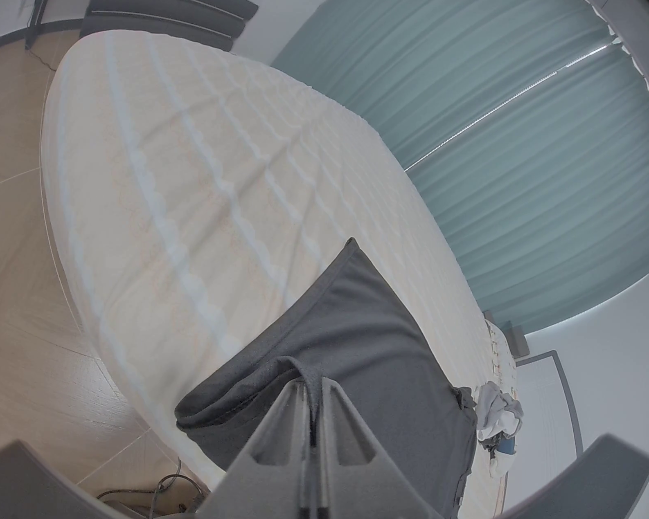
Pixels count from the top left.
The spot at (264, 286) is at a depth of 188mm.
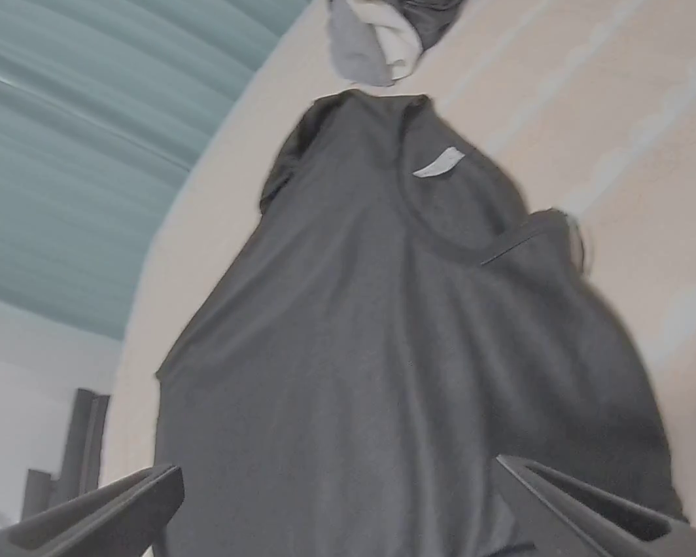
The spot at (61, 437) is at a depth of 1676mm.
